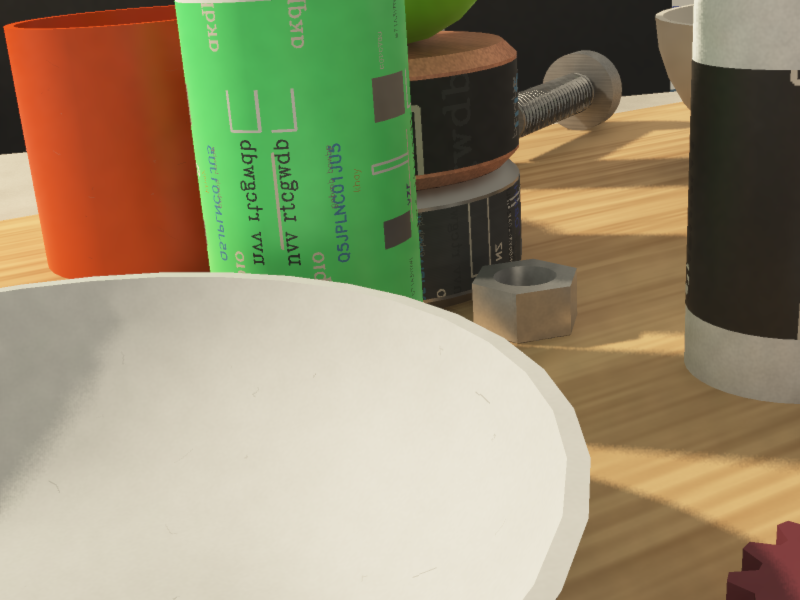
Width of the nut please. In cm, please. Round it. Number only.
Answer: 3
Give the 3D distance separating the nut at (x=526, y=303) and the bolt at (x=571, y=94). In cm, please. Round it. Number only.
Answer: 25
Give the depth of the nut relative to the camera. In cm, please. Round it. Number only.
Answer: 27
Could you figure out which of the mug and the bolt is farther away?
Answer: bolt
